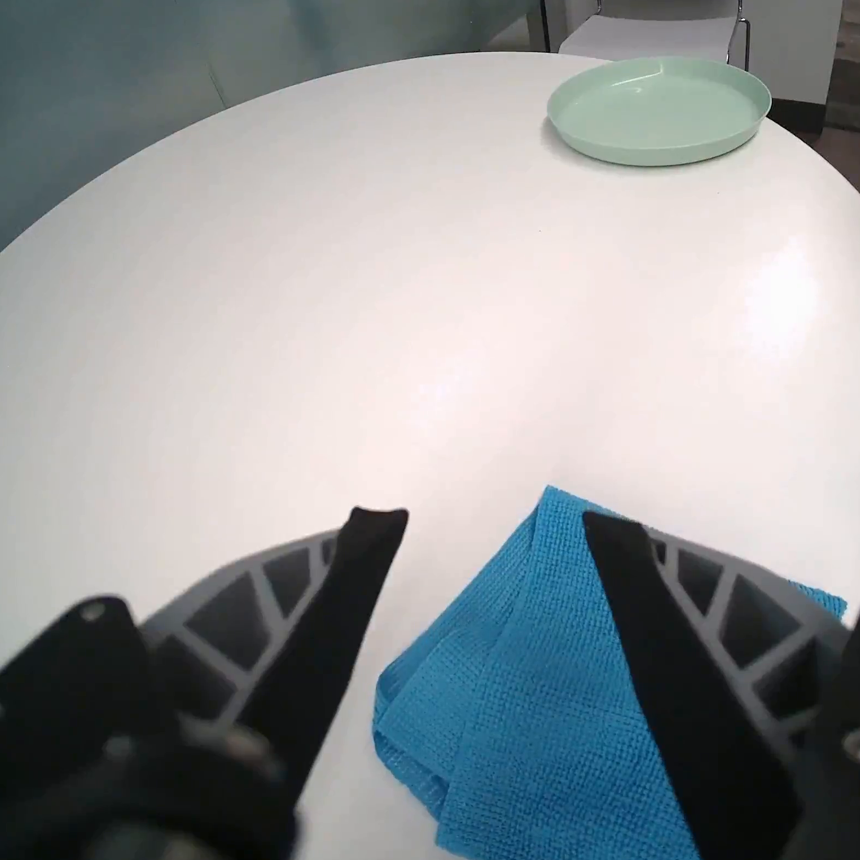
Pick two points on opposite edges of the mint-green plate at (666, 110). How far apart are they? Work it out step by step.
Actual size ~ 18.1 cm
Edge pixels: (551, 119), (770, 102)
Apparent size = sqrt((770 - 551)**2 + (119 - 102)**2) = 220 px
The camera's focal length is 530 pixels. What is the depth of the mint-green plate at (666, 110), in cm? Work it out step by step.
Distance from the camera = focal length * actual size / apparent size = 530 * 18.1 / 220 = 43.6 cm
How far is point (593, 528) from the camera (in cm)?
11.4
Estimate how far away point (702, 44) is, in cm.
128.9
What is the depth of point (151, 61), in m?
0.726
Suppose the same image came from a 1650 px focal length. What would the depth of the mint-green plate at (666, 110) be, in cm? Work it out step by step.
Distance from the camera = focal length * actual size / apparent size = 1650 * 18.1 / 220 = 135.8 cm
